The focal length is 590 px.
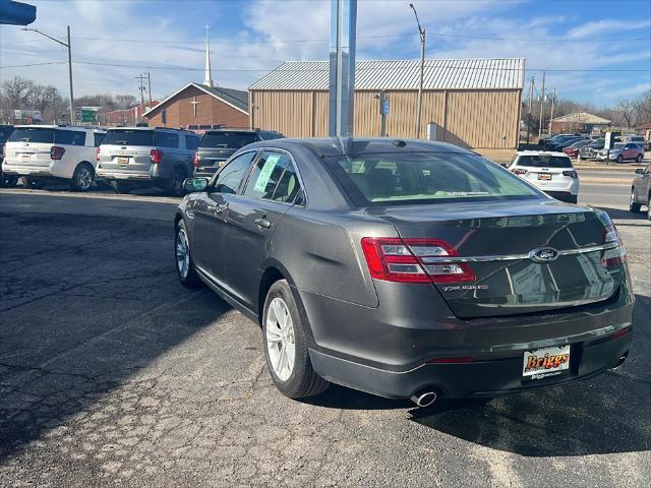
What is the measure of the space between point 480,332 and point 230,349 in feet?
7.80

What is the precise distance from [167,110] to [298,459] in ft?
225

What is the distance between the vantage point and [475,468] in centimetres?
308

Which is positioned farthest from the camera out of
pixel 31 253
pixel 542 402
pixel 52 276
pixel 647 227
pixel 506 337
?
pixel 647 227

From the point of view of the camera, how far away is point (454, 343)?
115 inches

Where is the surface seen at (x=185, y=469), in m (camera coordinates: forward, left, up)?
(3.02, 0.71, -1.15)

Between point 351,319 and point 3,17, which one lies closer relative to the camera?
point 351,319

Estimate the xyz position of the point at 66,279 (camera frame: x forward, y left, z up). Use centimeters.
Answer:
(695, 303, -41)

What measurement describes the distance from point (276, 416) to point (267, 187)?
1732 millimetres

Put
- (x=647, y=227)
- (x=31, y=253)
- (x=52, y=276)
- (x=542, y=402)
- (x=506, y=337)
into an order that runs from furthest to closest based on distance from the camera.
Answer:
(x=647, y=227) > (x=31, y=253) > (x=52, y=276) > (x=542, y=402) > (x=506, y=337)

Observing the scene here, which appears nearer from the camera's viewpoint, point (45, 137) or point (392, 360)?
point (392, 360)

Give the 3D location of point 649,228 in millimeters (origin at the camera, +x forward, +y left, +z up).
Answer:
(12070, -6590, 321)

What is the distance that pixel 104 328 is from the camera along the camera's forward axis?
5172 mm

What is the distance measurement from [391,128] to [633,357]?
155 feet

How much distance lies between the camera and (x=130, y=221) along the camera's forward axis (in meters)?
11.5

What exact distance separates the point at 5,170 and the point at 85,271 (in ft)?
37.0

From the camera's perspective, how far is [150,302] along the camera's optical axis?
5.98m

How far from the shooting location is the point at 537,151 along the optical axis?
1517cm

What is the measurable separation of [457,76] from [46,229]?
45238mm

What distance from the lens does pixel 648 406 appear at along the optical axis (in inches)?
152

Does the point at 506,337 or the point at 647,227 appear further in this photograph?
the point at 647,227

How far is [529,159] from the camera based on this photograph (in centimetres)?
1503

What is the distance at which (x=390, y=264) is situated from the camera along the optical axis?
2.96m
